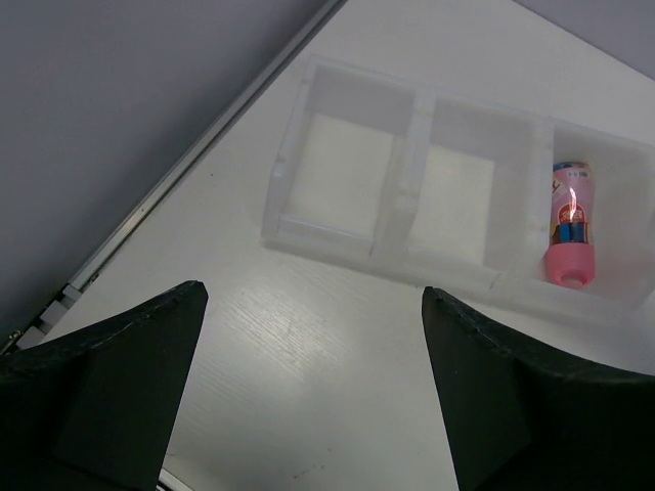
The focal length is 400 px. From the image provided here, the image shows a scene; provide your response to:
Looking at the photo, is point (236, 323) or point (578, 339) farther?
point (578, 339)

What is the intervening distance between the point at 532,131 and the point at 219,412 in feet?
1.29

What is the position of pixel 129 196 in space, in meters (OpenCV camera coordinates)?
(-0.212, -0.056, 0.427)

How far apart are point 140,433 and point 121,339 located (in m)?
0.03

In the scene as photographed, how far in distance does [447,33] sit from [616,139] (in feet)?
0.82

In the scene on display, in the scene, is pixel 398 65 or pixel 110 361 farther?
pixel 398 65

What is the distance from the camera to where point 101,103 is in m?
0.33

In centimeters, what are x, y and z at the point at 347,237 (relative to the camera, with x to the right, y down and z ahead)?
(1.8, -1.0, 37.0)

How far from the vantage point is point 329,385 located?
371mm

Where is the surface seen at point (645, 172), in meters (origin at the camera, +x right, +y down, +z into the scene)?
(0.313, -0.076, 0.392)

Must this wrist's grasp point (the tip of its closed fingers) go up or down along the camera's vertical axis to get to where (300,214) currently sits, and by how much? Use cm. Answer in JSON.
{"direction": "up", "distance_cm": 5.3}

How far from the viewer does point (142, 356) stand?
10.2cm

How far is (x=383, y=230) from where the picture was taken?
1.198 feet

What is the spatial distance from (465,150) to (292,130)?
0.698 feet

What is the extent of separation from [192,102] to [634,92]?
1.819 feet

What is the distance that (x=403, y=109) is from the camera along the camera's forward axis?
0.41m

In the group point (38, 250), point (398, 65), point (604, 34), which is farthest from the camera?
point (604, 34)

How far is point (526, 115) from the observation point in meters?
0.39

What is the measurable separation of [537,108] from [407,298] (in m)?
0.30

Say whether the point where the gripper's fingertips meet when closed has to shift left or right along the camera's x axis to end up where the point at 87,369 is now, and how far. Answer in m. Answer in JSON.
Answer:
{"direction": "left", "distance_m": 0.042}

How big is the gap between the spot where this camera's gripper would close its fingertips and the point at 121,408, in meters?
0.07

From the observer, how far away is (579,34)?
54.2 centimetres

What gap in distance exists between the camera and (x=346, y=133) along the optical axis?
0.45 metres

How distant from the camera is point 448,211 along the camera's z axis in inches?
17.17

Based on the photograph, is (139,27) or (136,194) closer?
(139,27)

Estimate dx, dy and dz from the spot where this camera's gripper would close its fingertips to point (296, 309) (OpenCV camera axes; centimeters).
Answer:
(-2.4, 4.2, 24.0)

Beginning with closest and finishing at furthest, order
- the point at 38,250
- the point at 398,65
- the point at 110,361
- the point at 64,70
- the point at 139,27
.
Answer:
the point at 110,361 → the point at 64,70 → the point at 139,27 → the point at 38,250 → the point at 398,65
